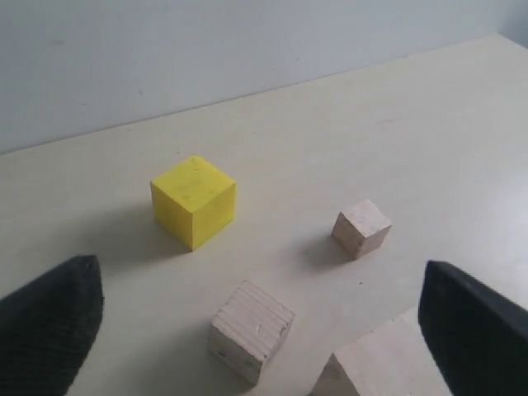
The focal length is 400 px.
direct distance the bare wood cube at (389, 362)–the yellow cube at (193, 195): 215 mm
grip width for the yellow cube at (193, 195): 86 mm
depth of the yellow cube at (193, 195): 385 mm
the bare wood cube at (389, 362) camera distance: 275 mm
